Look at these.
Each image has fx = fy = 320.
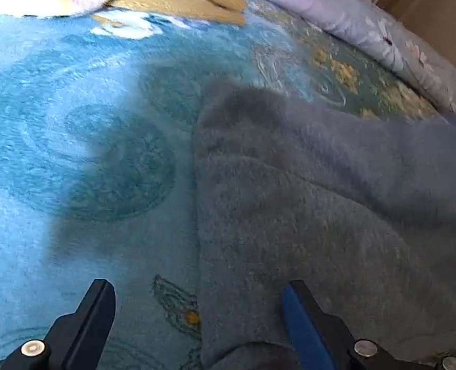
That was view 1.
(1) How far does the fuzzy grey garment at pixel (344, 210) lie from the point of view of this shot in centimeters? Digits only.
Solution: 16.9
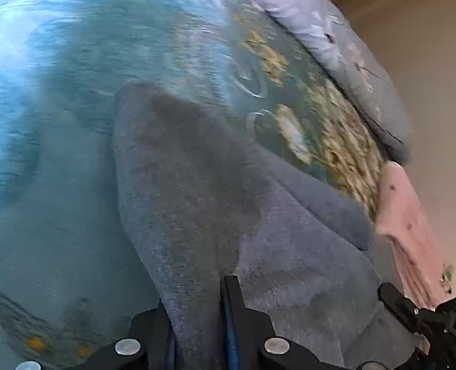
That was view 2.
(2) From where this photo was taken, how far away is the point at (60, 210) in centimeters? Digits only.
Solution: 15.3
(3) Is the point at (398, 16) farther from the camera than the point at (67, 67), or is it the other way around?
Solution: point at (398, 16)
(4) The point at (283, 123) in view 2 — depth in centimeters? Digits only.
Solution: 40.5
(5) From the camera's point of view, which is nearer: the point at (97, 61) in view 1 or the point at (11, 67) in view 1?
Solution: point at (11, 67) in view 1
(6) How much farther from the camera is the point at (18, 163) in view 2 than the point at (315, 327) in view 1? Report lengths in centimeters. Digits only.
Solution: 5.7
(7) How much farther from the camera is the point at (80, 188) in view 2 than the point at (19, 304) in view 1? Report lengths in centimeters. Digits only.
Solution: 4.7
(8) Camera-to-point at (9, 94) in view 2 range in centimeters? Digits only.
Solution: 15.1
